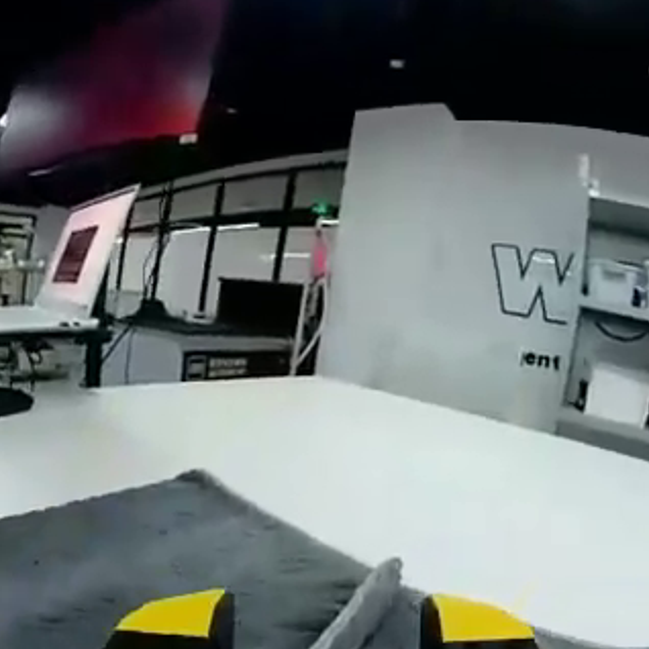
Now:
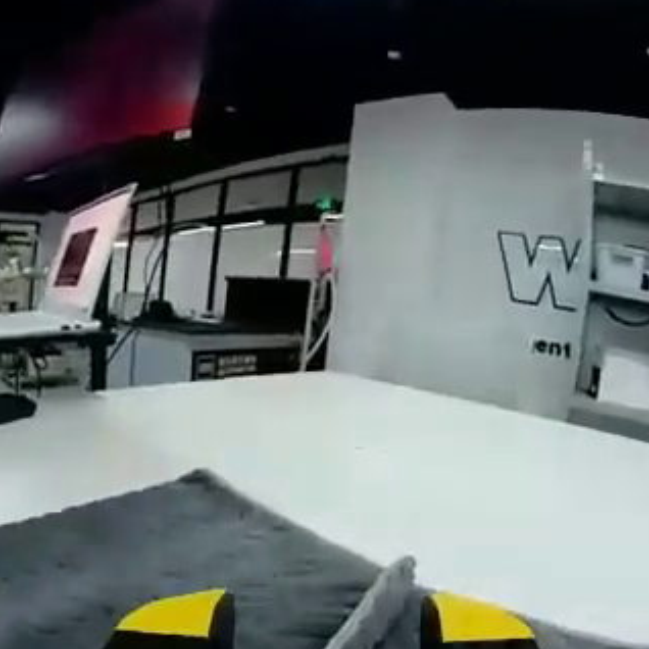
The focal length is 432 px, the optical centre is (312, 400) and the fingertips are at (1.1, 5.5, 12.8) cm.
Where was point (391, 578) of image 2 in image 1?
[379, 578]
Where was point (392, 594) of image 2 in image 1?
[381, 593]
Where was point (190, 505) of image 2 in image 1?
[186, 502]
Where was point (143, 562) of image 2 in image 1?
[142, 556]
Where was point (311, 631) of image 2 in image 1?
[304, 625]
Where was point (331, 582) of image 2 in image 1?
[323, 580]
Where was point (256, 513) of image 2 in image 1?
[249, 512]
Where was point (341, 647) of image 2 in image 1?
[333, 640]
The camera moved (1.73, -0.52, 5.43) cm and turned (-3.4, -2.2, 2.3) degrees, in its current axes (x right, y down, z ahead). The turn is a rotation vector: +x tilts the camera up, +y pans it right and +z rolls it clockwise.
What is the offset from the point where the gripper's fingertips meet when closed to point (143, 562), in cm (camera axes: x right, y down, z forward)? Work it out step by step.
Same point in image 1: (142, 556)
Lens distortion: too large to triangulate
Depth by eye ≈ 25.4 cm
Right of the camera ≈ -11.1 cm
Down from the camera ≈ 10.6 cm
From the fingertips = (right, down, depth) - fingertips = (-11.1, 10.6, 25.4) - (1.1, 5.5, 12.8) = (-12.2, 5.1, 12.6) cm
Would closing now pinch that exact spot? no
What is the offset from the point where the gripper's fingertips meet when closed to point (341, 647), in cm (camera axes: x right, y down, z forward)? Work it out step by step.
Same point in image 1: (333, 640)
Lens distortion: too large to triangulate
Depth by eye ≈ 17.7 cm
Right of the camera ≈ 1.4 cm
Down from the camera ≈ 11.5 cm
From the fingertips = (right, down, depth) - fingertips = (1.4, 11.5, 17.7) - (1.1, 5.5, 12.8) = (0.3, 6.0, 4.9) cm
Would closing now pinch that exact spot? no
